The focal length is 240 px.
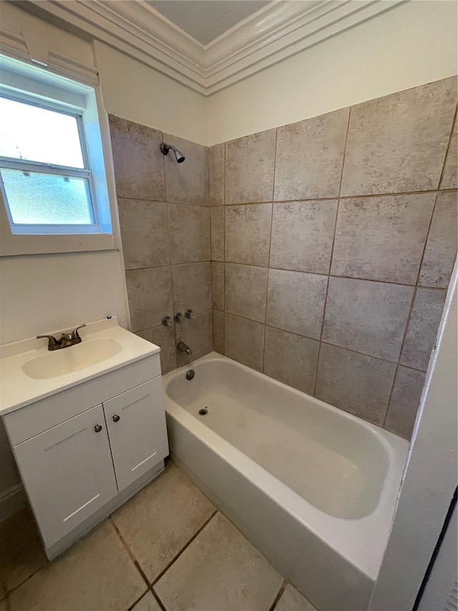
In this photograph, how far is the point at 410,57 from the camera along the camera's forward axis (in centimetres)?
94

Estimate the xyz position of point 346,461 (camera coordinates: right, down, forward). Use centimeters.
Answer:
(68, 90, 140)

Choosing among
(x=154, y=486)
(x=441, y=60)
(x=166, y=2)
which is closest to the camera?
(x=441, y=60)

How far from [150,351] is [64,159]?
1069 mm

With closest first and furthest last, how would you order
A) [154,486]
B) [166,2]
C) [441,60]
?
[441,60], [166,2], [154,486]

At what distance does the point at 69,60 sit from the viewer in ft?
3.46

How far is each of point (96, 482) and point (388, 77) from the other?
6.96 ft

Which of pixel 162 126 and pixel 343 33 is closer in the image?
pixel 343 33

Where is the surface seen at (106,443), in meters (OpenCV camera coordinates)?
(-0.55, 0.61, 1.08)

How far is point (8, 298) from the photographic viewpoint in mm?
1077

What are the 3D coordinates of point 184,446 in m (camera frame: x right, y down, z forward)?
(-0.24, 0.77, 1.34)

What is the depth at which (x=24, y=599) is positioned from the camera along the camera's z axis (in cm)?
93

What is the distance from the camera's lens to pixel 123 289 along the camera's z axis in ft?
4.68

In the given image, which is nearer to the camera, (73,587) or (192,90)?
(73,587)

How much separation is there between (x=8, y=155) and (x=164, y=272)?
0.87 meters

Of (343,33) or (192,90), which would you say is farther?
(192,90)

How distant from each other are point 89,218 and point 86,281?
1.18 feet

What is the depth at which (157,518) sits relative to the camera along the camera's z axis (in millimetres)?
1212

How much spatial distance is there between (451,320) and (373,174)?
3.02 feet

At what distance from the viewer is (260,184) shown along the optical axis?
4.81ft

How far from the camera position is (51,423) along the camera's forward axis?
0.90 metres

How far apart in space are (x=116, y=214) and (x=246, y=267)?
2.75ft

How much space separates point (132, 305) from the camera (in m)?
1.47
